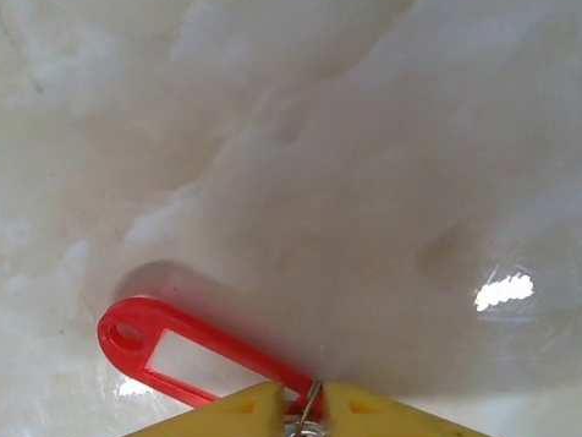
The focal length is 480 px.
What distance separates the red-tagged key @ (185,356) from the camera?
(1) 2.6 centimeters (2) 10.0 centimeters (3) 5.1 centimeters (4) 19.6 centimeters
2
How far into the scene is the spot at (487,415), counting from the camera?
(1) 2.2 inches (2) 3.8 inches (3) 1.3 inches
2
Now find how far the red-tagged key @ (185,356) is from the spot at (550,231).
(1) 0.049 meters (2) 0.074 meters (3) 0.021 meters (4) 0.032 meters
2
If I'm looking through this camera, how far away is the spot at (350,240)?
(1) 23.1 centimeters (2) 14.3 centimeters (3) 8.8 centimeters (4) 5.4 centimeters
3
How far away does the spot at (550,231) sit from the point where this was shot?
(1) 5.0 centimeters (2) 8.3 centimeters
2
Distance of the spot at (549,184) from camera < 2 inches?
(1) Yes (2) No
2
